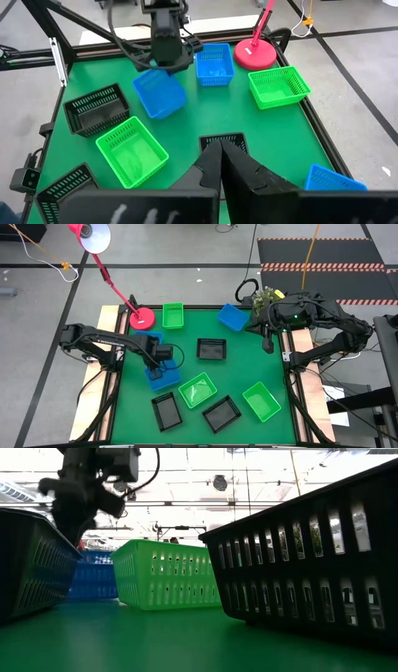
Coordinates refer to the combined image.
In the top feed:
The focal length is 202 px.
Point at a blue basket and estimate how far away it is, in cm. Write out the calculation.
Pixel: (160, 93)
Edge pixels: (141, 103), (178, 80)
Size in the image = √((178 − 141)² + (103 − 80)²) = 44 px
True size ≈ 13.1 cm
Distance = focal length × true size / size in the image = 202 × 13.1 / 44 = 60.1 cm
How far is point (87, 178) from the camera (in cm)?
47.4
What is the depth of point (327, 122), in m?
1.539
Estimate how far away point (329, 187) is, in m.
0.461
